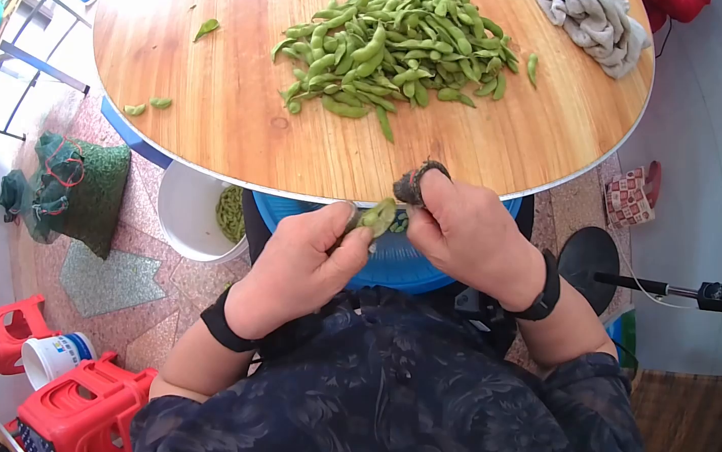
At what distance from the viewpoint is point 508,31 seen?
0.301 metres

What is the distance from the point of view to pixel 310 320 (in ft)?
0.914

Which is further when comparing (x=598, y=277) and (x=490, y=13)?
(x=598, y=277)

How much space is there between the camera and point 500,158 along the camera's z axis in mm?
297

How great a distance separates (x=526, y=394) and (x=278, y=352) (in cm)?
21.7

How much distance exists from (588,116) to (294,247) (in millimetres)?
376

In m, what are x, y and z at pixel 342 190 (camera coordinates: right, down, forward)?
(-0.018, -0.034, 0.300)

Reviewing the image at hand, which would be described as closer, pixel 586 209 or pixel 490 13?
pixel 490 13

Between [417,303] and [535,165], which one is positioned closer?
[535,165]

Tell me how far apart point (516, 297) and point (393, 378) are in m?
0.118

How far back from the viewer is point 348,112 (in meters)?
0.298

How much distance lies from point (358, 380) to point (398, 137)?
22.3 centimetres

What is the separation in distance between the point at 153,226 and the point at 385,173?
3.821 ft

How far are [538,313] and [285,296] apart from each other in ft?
0.703

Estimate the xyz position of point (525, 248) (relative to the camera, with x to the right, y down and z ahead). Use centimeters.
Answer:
(13.8, 2.0, 23.4)

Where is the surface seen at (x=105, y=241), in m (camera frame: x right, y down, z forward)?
(-1.114, 0.082, 1.021)

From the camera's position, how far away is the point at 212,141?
0.305m

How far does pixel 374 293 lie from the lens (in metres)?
0.364

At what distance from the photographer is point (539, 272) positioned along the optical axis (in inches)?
9.09

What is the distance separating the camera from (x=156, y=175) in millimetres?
1087

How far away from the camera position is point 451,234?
22.0 cm
